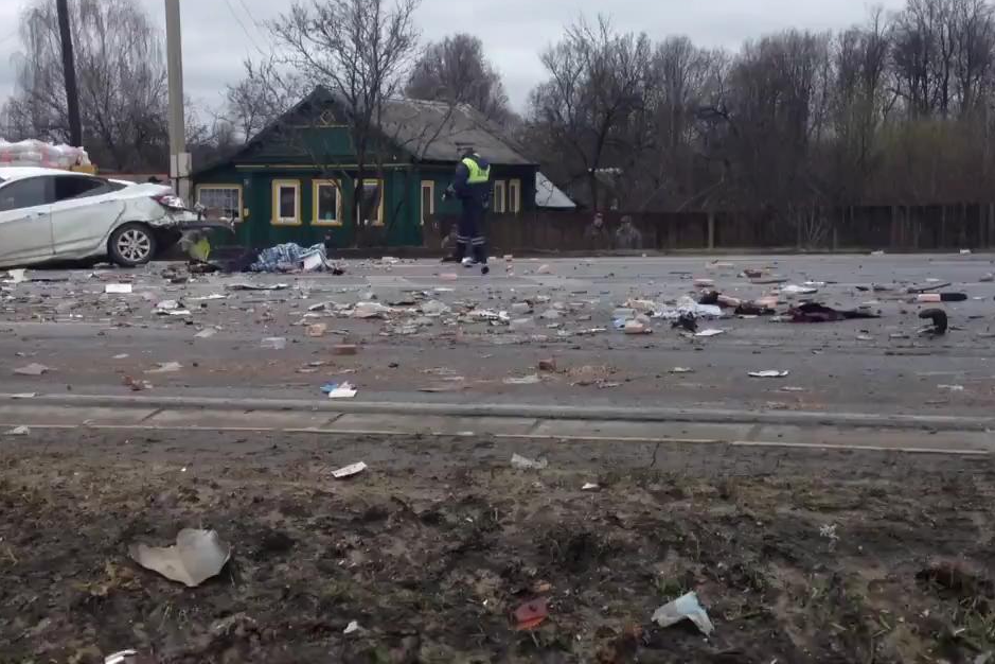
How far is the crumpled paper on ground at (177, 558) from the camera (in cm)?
459.8
